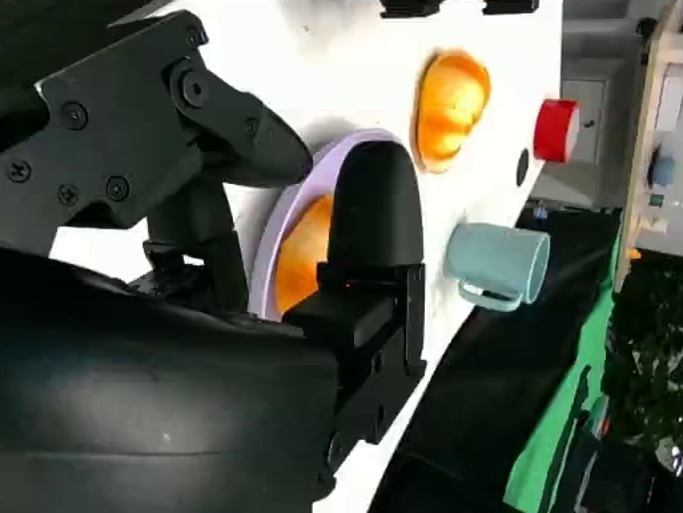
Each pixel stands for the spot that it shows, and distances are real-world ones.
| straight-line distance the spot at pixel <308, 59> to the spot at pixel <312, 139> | 0.049 m. |
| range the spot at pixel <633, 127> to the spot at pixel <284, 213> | 2.279 m. |
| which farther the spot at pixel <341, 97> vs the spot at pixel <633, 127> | The spot at pixel <633, 127>. |
